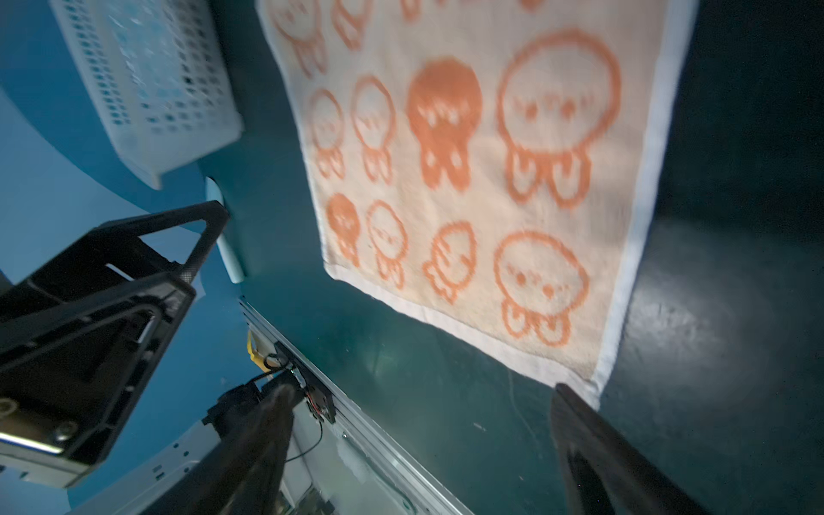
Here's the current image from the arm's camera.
Input: hand lined up w/ the towel located at (482, 116) to within 2 in?
(A) No (B) Yes
Output: (A) No
Input: What's the distance to the towel located at (482, 116) from the camera position?
(A) 2.8 in (B) 11.9 in (C) 1.3 in (D) 5.7 in
Output: (D) 5.7 in
